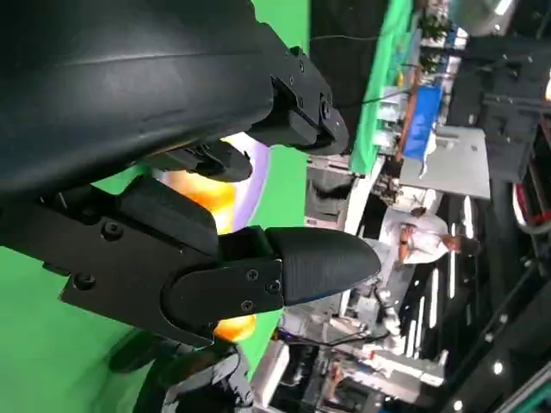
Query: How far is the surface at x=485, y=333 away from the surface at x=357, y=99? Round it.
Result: 4.9 m
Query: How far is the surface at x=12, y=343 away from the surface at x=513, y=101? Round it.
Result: 2.6 m
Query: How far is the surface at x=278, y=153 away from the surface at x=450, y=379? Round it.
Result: 6.0 m
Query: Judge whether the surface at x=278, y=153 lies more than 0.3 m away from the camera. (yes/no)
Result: yes
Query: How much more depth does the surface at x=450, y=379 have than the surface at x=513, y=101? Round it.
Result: 3.0 m
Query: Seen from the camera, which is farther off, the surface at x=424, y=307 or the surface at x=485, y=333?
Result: the surface at x=424, y=307
